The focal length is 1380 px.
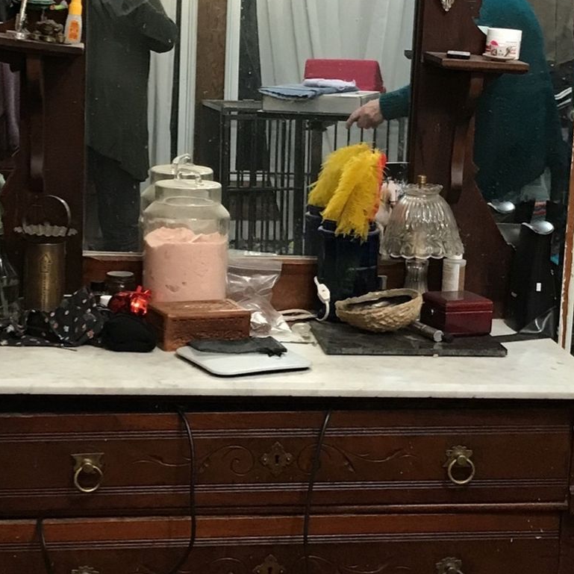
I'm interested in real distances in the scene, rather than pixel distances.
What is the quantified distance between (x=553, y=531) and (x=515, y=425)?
20cm

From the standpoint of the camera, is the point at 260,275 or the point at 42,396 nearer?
the point at 42,396

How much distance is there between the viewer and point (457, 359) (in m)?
2.37

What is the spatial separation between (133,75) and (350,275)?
1.76 feet

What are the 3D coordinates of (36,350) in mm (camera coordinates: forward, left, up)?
(2303, 419, -106)

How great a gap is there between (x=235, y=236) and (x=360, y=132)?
0.99ft

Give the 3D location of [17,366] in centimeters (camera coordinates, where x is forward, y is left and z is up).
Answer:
(221, 43, -13)

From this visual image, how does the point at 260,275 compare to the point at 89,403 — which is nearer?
the point at 89,403

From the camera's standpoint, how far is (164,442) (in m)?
2.18

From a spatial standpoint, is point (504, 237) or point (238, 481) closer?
point (238, 481)

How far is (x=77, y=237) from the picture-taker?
8.27 ft

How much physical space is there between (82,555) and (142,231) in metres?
0.63

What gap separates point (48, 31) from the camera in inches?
93.8

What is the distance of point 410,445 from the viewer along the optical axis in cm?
224

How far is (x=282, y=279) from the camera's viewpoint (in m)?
2.60

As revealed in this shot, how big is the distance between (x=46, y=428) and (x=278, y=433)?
0.36 metres

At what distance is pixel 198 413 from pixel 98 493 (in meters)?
0.20

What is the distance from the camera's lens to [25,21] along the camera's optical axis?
2.39 metres

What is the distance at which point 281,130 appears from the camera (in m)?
2.55

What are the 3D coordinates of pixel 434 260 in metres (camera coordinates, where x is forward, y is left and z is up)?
(2.58, -0.27, 0.05)

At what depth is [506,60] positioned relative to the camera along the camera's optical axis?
2489 mm
